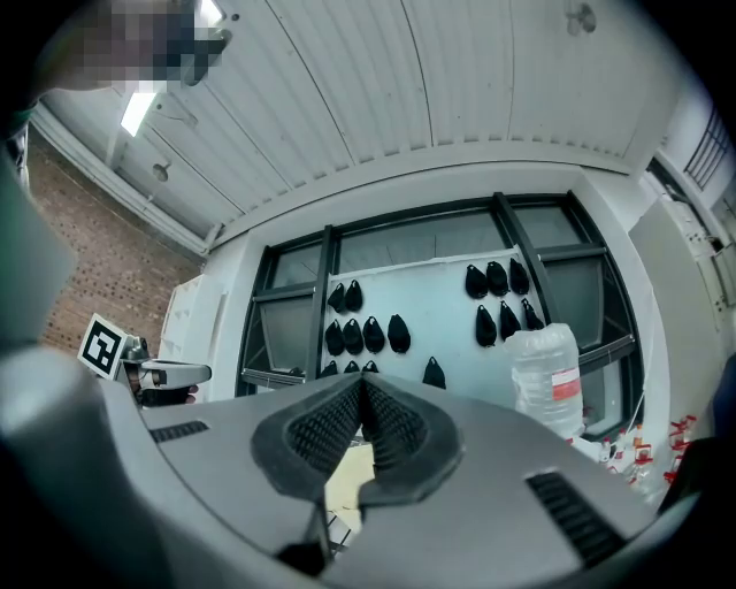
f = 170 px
**The surface at (265, 221) closer than the surface at (457, 346)? Format: JSON**
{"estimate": false}

**which one closer to camera, the surface at (461, 155) or the surface at (223, 245)? Format: JSON**
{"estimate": "surface at (461, 155)"}

**Where along the depth axis is the surface at (370, 223), counting from the camera (m)? Format: JSON**
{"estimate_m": 1.70}

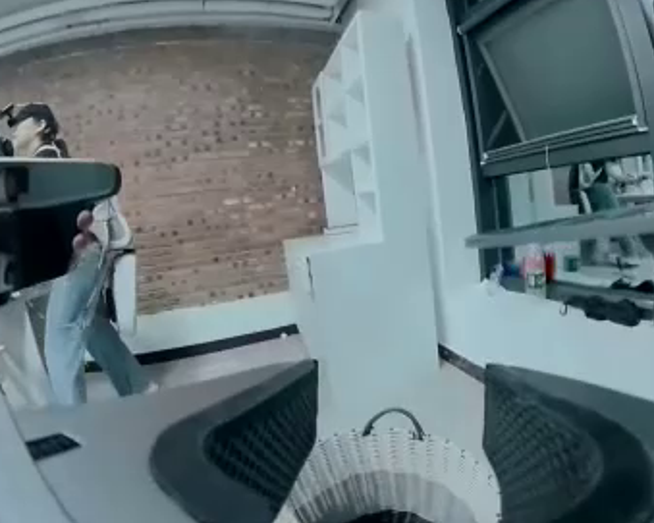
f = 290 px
**The surface at (504, 348) closer than the surface at (193, 157)? Format: JSON**
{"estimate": true}

**which one closer to camera, the surface at (344, 195) or the surface at (473, 159)? Format: JSON**
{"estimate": "surface at (473, 159)"}

**Where along the depth axis is the surface at (604, 145), counting from the camera (m)? Format: JSON**
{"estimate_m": 0.70}

